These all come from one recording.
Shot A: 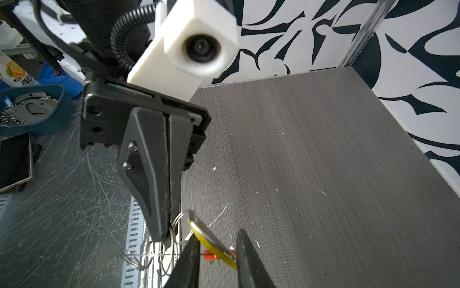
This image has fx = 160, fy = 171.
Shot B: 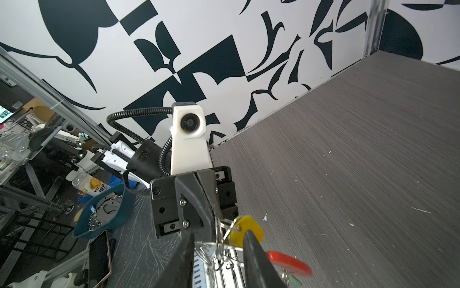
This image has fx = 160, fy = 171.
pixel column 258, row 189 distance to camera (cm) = 47.4
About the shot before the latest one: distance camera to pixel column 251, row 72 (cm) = 69.2
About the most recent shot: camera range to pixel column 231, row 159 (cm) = 59.0
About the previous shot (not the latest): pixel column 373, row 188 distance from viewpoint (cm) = 42.6
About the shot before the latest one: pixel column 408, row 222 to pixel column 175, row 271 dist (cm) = 58.4
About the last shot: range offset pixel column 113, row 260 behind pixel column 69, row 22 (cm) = 15.2
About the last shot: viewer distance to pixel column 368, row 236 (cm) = 31.5
